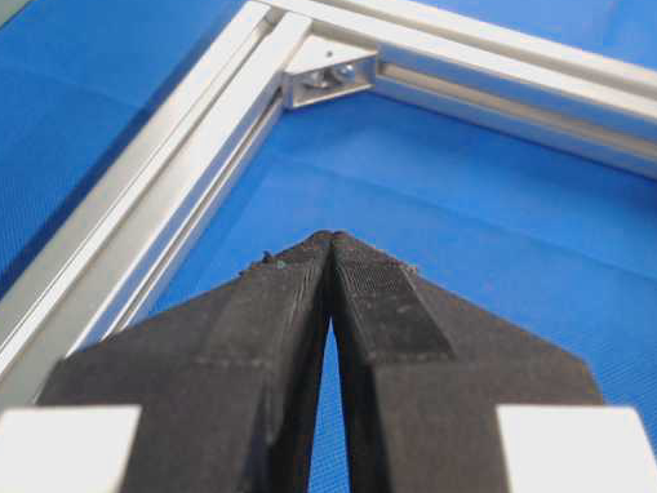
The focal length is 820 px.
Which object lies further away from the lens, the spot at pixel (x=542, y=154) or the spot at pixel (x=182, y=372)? spot at pixel (x=542, y=154)
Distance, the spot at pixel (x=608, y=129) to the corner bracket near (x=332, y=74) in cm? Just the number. 10.3
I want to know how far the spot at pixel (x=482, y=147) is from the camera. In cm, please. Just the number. 30.8
